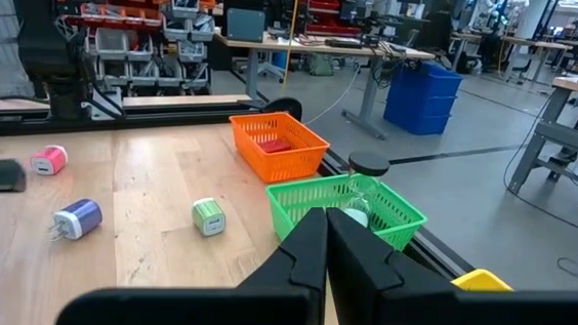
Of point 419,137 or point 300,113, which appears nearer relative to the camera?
point 300,113

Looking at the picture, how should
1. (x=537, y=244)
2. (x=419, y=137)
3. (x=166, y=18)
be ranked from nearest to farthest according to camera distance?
(x=537, y=244)
(x=166, y=18)
(x=419, y=137)

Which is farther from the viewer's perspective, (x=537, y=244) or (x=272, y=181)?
(x=537, y=244)

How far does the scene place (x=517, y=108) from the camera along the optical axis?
4005 millimetres

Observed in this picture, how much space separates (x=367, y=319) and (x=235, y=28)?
223.1 centimetres

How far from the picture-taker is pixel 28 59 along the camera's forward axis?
0.49m

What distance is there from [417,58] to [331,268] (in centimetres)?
294.4

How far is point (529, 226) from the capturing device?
1.86m

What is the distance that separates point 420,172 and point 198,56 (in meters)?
1.69

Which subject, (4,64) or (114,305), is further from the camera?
(4,64)

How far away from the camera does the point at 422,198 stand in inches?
79.67

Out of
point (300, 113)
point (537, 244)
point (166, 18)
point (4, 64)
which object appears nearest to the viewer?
point (300, 113)

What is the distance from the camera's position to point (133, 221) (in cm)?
38.7

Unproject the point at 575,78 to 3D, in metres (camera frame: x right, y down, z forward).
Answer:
(1.633, -0.479, 1.885)

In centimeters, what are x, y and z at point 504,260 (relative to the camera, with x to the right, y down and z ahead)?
(103.5, 47.2, 158.2)

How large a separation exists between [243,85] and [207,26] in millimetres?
1311

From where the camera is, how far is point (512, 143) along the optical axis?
2.98 meters

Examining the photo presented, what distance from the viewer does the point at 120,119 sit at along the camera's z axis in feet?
1.97

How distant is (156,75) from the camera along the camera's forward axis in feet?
7.01

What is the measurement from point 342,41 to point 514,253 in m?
1.85

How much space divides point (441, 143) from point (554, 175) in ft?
2.73

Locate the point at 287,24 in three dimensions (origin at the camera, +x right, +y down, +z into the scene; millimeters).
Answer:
(-13, -1153, 2797)

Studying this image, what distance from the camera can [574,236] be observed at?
5.930 ft
